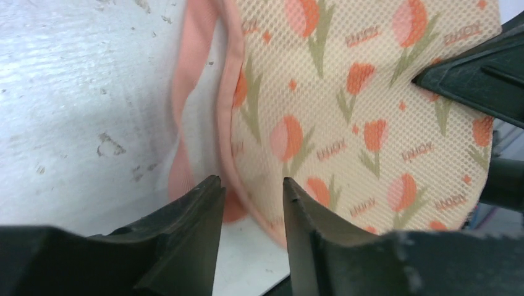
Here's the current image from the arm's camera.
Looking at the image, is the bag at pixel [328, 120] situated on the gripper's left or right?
Right.
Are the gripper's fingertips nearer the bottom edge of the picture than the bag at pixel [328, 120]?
Yes.
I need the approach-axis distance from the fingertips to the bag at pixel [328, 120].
Approximately 2 inches.
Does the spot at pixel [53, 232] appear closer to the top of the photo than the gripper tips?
No.
